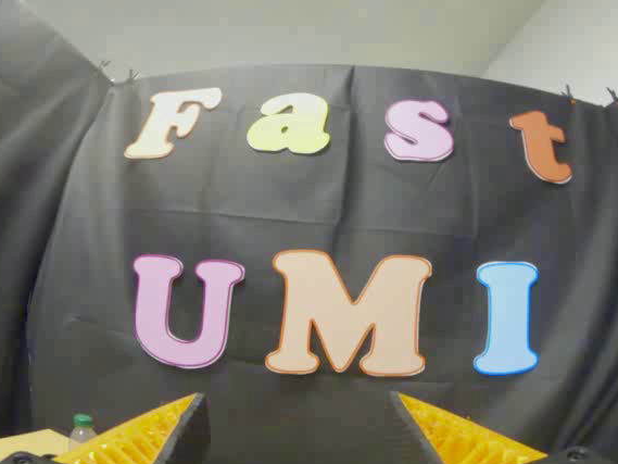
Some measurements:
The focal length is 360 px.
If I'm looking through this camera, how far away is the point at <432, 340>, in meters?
about 0.641 metres
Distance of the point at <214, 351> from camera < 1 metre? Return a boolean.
true
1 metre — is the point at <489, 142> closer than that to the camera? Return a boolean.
true
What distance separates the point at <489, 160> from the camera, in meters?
about 0.733 metres
